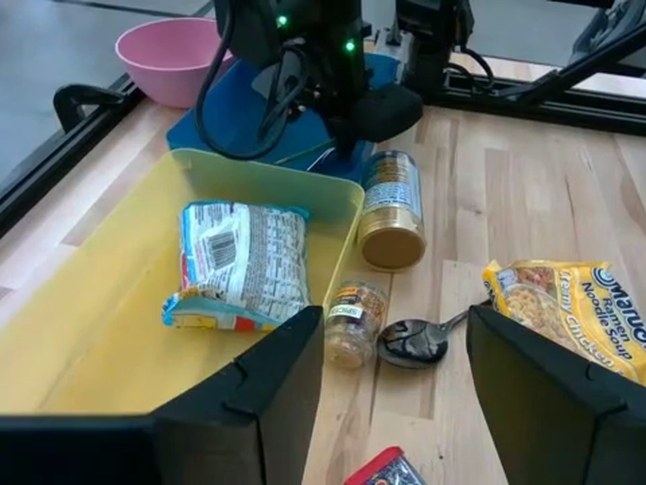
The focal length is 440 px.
Input: Give me the range from the camera to the gold-lidded jar at pixel 392,208. Answer in inches. Number only.
Output: 14.5
Input: is the small bottle at pixel 351,321 behind the spot at 31,204 depth-wise
Yes or no?
Output: no
Input: quick q: the yellow tray at pixel 88,324 under 10 inches from the cam? Yes or no?
Output: no
Input: What's the range from the camera to the pale ramen packet at pixel 245,263? Answer in inches. Number only.
Output: 12.9
Input: closest to cam between the yellow ramen pack at pixel 591,328 and the counter at pixel 571,202?
Output: yellow ramen pack
Input: Length of the straight line joining the small bottle at pixel 351,321 and the spot at 513,421? Answer in inches. Number only.
Output: 9.3
